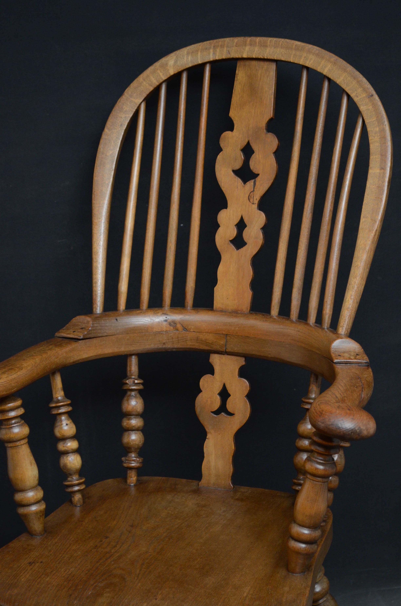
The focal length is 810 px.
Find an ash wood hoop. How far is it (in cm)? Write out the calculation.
Pixel: (255, 52)
Opposite edges: (105, 129), (390, 156)
Apparent size = √((390 - 105)² + (156 - 129)²) = 286 px
Physical size ≈ 48.8 cm
Depth = focal length · physical size / apparent size = 810 · 48.8 / 286 = 138.2 cm
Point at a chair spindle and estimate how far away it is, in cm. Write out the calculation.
Pixel: (288, 198)
Opposite edges: (274, 314), (306, 67)
Apparent size = √((306 - 274)² + (314 - 67)²) = 249 px
Physical size ≈ 42.7 cm
Depth = focal length · physical size / apparent size = 810 · 42.7 / 249 = 138.9 cm
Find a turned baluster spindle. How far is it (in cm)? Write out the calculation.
Pixel: (328, 213)
Opposite edges: (311, 322), (346, 93)
Apparent size = √((346 - 311)² + (322 - 93)²) = 232 px
Physical size ≈ 38.7 cm
Depth = focal length · physical size / apparent size = 810 · 38.7 / 232 = 135.1 cm
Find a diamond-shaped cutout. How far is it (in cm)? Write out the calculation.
Pixel: (245, 165)
Opposite edges: (244, 182), (248, 141)
Apparent size = √((248 - 244)² + (182 - 141)²) = 41 px
Physical size ≈ 8.2 cm
Depth = focal length · physical size / apparent size = 810 · 8.2 / 41 = 162.0 cm
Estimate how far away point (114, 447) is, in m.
1.72
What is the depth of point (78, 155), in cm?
161.0
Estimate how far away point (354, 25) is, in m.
1.53
